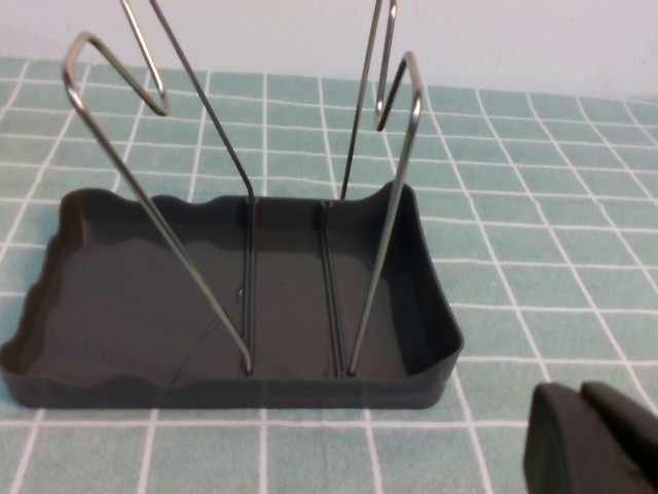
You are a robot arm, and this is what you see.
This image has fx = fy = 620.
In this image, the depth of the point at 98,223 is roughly 0.469 metres.
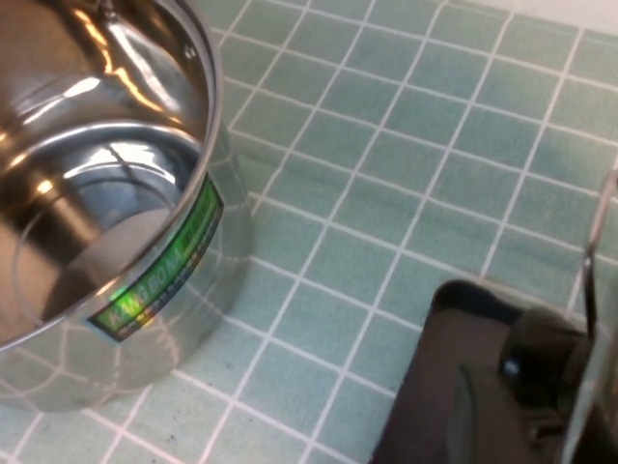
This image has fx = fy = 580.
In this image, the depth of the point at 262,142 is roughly 0.409 metres.
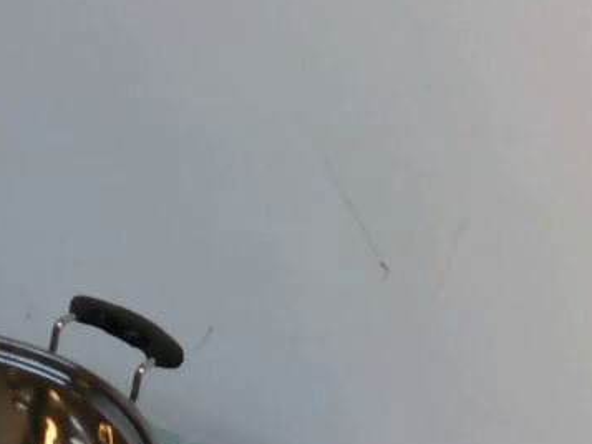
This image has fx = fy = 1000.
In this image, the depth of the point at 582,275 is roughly 0.625 metres.
